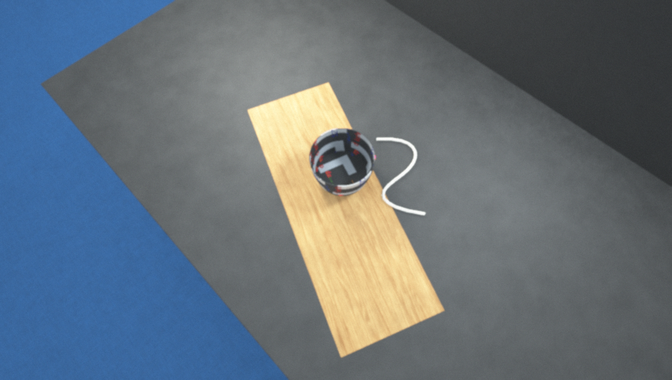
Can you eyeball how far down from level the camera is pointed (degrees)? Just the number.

67

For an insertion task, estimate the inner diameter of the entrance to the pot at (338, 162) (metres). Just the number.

0.142

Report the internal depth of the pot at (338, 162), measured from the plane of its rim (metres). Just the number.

0.081

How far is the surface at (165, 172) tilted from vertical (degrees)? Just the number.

90

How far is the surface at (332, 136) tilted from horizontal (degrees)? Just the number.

85

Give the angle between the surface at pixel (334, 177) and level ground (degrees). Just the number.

0

